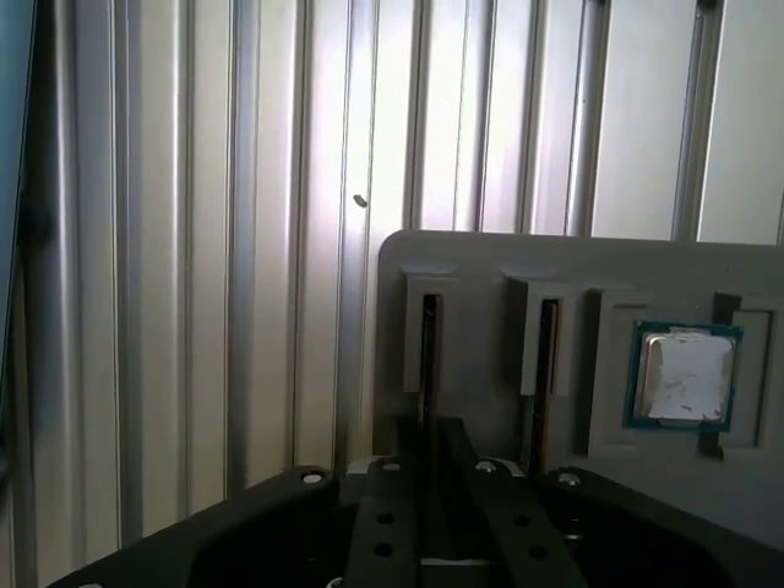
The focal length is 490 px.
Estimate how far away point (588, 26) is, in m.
0.165
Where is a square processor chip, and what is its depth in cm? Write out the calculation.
Position in the image: (681, 364)
Edge pixels: (630, 372), (733, 379)
Size in the image = sqrt((733 - 630)^2 + (379 - 372)^2) = 103 px
True size: about 3.5 cm
Distance = focal length * true size / size in the image = 490 * 3.5 / 103 = 16.7 cm
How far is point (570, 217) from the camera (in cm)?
17.1
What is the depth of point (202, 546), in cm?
8.2
